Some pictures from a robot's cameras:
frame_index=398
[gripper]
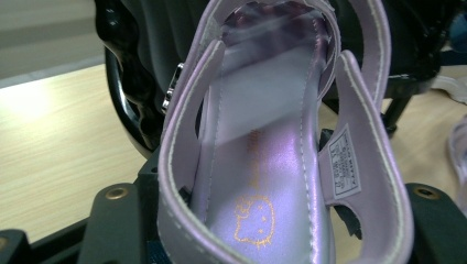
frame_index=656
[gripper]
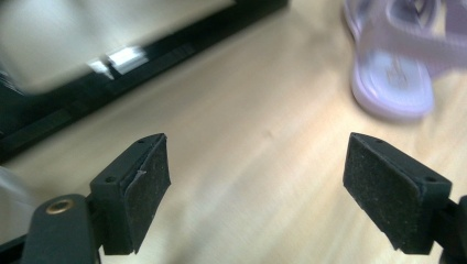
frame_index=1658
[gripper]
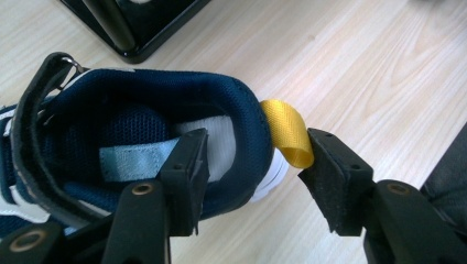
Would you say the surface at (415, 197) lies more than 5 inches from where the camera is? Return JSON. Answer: {"value": false}
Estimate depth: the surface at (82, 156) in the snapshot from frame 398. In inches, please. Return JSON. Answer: {"value_in": 10.8}
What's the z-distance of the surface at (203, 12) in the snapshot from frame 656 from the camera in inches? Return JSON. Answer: {"value_in": 8.1}
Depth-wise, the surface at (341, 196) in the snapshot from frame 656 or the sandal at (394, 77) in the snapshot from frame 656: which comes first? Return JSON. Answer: {"value": "surface at (341, 196) in the snapshot from frame 656"}
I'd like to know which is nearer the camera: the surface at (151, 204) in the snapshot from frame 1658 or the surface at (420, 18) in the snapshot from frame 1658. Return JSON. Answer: {"value": "surface at (151, 204) in the snapshot from frame 1658"}
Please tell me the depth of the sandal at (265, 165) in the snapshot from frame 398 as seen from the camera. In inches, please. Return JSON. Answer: {"value_in": 3.5}
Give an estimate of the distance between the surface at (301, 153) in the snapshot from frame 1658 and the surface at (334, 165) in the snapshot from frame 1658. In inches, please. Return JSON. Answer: {"value_in": 0.6}
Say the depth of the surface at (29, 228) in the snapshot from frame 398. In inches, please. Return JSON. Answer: {"value_in": 8.6}
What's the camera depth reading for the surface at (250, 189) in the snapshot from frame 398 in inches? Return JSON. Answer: {"value_in": 3.3}
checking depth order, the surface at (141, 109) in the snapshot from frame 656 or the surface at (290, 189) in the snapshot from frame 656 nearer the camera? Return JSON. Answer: {"value": "surface at (290, 189) in the snapshot from frame 656"}
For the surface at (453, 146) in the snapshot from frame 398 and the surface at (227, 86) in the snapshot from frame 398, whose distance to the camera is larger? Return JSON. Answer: {"value": "surface at (453, 146) in the snapshot from frame 398"}
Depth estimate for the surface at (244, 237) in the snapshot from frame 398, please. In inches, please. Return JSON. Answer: {"value_in": 3.0}
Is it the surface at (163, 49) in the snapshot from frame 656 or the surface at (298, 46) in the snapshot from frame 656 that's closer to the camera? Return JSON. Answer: {"value": "surface at (163, 49) in the snapshot from frame 656"}
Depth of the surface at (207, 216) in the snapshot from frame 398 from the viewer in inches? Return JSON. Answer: {"value_in": 3.1}
